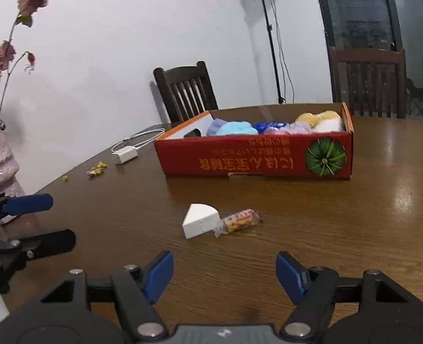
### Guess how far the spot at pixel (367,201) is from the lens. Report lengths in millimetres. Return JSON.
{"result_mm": 265}

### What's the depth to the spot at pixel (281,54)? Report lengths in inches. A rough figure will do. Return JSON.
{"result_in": 70}

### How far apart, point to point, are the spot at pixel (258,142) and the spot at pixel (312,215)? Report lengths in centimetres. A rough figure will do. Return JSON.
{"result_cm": 13}

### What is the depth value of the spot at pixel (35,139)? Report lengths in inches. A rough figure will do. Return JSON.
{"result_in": 24}

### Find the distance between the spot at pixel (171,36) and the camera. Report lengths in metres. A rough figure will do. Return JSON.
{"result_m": 1.09}

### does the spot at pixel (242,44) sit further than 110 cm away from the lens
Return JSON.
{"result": true}

